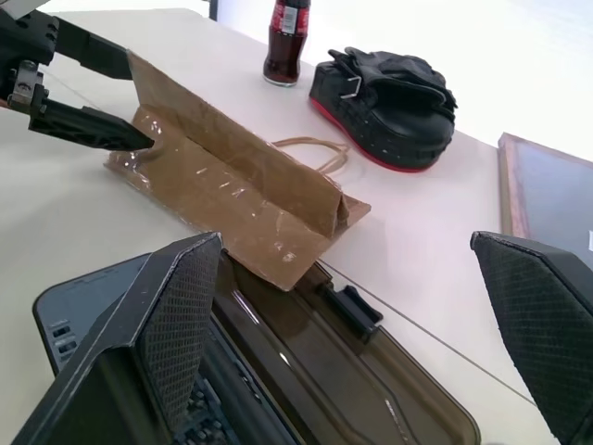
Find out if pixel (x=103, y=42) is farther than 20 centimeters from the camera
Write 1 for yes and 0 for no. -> 1
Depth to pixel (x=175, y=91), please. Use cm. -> I'd say 27.5 centimeters.
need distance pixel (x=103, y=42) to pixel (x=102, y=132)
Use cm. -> roughly 9.5 centimeters
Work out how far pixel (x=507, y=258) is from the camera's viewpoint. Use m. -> Its depth is about 0.086 meters.
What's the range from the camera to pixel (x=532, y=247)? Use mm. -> I'd estimate 79 millimeters.
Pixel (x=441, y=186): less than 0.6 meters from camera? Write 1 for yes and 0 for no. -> 1
